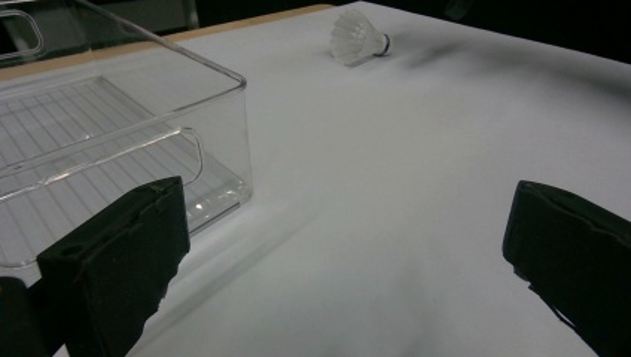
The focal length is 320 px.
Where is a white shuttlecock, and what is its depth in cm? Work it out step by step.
Pixel: (357, 42)
Opposite edges: (335, 24), (371, 56)
Span in pixels = √((371 − 335)² + (56 − 24)²) = 48 px
True span ≈ 5.9 cm
Distance from the camera = focal length × true span ÷ span in pixels = 320 × 5.9 ÷ 48 = 39.3 cm
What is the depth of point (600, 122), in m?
0.32
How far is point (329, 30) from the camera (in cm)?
50.2
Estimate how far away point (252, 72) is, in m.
0.36
